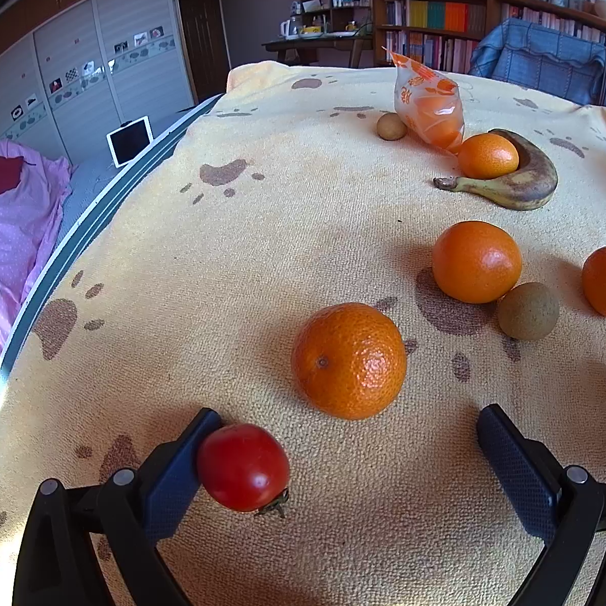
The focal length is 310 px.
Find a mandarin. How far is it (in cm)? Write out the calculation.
Position in the image: (347, 358)
Opposite edges: (331, 306), (367, 417)
Apparent size = sqrt((367 - 331)^2 + (417 - 306)^2) = 117 px
Physical size: about 3.8 cm
Depth = focal length * physical size / apparent size = 310 * 3.8 / 117 = 10.1 cm
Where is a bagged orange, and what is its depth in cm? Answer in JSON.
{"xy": [427, 98], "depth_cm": 17.1}
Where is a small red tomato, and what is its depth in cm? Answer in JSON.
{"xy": [243, 468], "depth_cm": 7.8}
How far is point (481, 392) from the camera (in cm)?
11.7
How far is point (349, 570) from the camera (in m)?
0.080
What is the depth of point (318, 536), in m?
0.087
